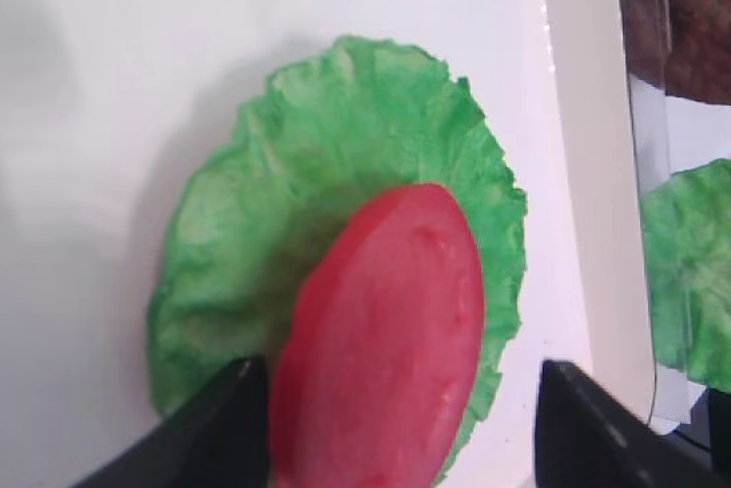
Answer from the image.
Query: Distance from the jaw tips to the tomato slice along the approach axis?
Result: 1.6 centimeters
